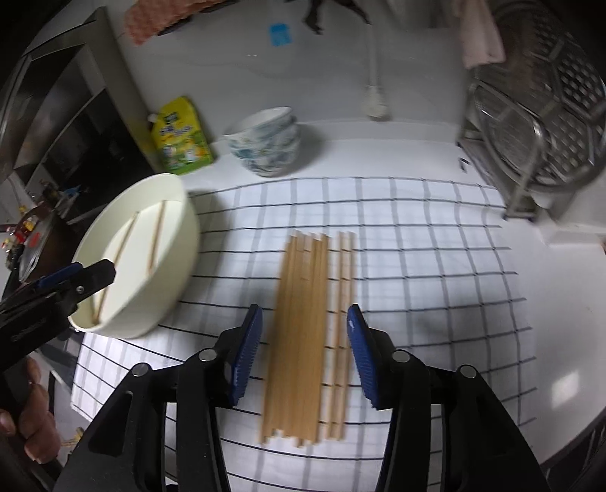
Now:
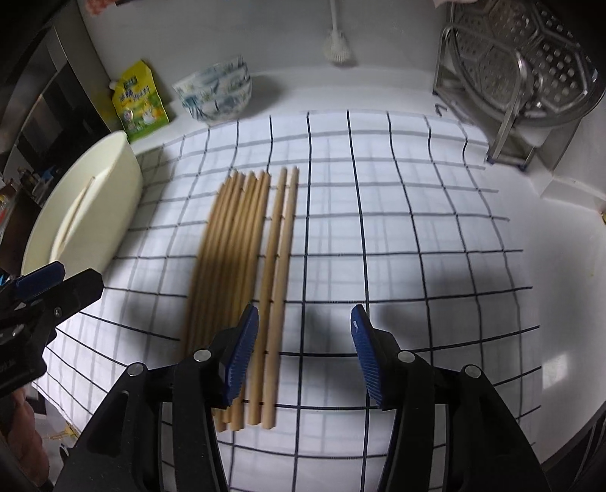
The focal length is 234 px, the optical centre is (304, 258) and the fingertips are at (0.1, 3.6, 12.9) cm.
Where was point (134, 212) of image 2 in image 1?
[195, 258]
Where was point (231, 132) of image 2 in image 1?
[287, 189]
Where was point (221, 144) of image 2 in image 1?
[279, 200]
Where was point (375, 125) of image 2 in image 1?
[413, 193]
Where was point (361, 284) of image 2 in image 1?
[405, 334]
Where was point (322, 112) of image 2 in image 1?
[369, 179]
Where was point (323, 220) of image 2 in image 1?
[375, 282]
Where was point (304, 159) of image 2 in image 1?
[357, 224]
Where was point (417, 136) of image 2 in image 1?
[447, 202]
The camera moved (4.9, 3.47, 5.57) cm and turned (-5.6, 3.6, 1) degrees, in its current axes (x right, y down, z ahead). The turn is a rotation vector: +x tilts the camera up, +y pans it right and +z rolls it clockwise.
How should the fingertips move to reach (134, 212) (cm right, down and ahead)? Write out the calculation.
In image 1: (195, 258)
Lens distortion: too large to triangulate
Depth ≈ 24.0 cm
Right of the camera ≈ -22.1 cm
Down from the camera ≈ -5.9 cm
From the fingertips = (right, down, depth) - fingertips = (-22.1, -5.9, 24.0) - (0.1, 3.6, 12.9) = (-22.2, -9.5, 11.1) cm
Would the fingertips close on that exact spot? no
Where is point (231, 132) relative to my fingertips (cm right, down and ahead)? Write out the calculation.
In image 1: (287, 189)
Lens distortion: too large to triangulate
Depth ≈ 26.7 cm
Right of the camera ≈ -9.8 cm
Down from the camera ≈ -16.8 cm
From the fingertips = (right, down, depth) - fingertips = (-9.8, -16.8, 26.7) - (0.1, 3.6, 12.9) = (-9.9, -20.4, 13.8) cm
Would the fingertips close on that exact spot? no
